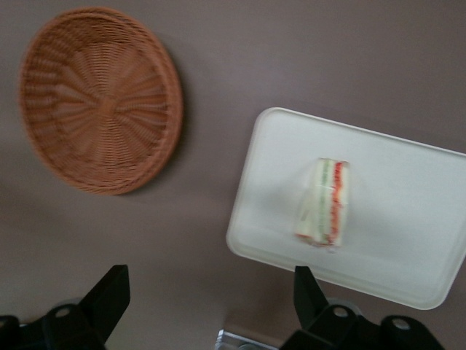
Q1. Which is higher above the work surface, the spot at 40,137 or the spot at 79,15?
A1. spot at 79,15

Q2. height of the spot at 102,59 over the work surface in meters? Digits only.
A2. 0.016

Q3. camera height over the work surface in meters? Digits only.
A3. 0.483

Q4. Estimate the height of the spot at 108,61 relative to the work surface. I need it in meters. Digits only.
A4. 0.015

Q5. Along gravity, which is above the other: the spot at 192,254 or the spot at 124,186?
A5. spot at 124,186

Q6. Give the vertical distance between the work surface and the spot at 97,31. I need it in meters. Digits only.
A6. 0.032

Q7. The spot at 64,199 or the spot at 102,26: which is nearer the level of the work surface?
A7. spot at 64,199

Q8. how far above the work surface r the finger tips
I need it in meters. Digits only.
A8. 0.335

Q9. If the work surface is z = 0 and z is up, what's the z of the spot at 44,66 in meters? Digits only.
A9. 0.034

